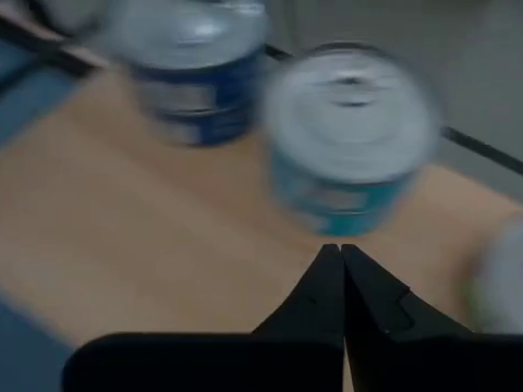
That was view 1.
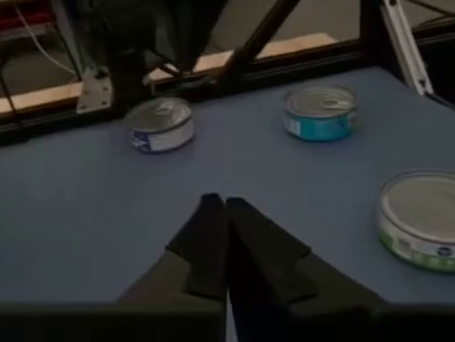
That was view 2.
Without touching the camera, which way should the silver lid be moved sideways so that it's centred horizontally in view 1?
right
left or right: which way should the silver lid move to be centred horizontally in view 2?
left
